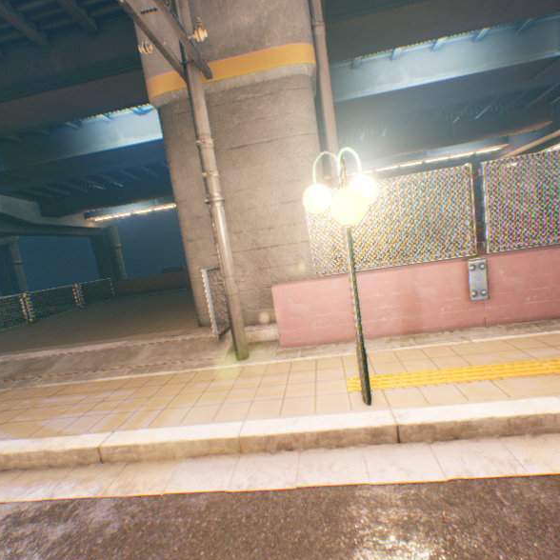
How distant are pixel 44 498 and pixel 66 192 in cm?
3229

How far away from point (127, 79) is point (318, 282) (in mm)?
10587

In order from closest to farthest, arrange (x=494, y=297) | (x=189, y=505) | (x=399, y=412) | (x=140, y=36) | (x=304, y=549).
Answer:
(x=304, y=549) < (x=189, y=505) < (x=399, y=412) < (x=494, y=297) < (x=140, y=36)

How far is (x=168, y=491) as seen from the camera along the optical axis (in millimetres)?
2429

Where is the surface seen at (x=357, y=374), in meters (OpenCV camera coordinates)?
(0.91, 1.11, 3.52)

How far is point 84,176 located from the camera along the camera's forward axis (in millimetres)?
24666

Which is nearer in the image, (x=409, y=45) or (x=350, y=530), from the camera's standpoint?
(x=350, y=530)

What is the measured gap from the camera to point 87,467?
2.91 m

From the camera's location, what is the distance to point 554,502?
1.82 metres

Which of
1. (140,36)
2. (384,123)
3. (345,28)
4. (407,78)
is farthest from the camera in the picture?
(384,123)

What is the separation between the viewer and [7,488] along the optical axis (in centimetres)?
280

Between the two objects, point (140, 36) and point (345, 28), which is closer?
point (140, 36)

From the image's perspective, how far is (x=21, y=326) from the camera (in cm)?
1126

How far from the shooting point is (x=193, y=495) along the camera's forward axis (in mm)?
2356

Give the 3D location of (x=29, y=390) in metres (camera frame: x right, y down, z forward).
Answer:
(-3.91, 1.72, 4.78)

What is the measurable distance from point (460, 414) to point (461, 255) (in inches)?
93.5

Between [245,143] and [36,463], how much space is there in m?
5.56

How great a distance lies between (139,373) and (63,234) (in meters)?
36.1

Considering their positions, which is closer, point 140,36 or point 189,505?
point 189,505

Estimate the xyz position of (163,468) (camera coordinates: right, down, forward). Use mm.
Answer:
(-1047, 1695, 2715)

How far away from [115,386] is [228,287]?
2.14 meters

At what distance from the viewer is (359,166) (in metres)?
2.99

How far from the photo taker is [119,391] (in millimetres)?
4130
